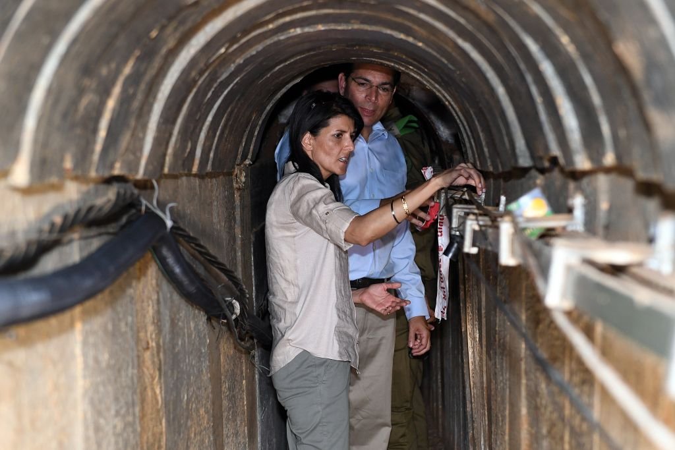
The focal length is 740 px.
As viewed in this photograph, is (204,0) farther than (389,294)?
No

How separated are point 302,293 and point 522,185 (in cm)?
135

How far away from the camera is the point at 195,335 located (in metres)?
3.26

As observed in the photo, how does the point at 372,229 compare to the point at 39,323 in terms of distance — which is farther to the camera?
the point at 372,229

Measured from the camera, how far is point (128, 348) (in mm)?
2457

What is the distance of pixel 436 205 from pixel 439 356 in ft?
6.13

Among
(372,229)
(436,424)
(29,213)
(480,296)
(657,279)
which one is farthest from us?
(436,424)

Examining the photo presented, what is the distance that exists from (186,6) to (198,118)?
90cm

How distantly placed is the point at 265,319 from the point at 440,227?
1.48 metres

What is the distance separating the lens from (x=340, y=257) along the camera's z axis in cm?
376

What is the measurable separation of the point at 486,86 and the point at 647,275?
53.8 inches

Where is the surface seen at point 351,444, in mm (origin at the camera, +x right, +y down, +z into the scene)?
(95, 1471, 4957)

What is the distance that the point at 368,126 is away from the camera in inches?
191

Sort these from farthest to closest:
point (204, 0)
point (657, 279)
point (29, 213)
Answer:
point (204, 0), point (29, 213), point (657, 279)

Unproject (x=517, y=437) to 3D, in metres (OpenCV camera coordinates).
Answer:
(0.68, 0.81, 2.82)

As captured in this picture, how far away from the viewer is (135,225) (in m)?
2.36

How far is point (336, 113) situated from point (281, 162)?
0.93m

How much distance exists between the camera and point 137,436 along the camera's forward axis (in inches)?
99.6

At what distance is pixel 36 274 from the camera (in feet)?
6.10

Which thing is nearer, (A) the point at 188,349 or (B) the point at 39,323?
(B) the point at 39,323

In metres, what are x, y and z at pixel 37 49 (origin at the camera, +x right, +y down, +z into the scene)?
(-0.68, -0.40, 1.68)

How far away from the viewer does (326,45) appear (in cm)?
369

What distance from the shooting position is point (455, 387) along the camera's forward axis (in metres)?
5.21
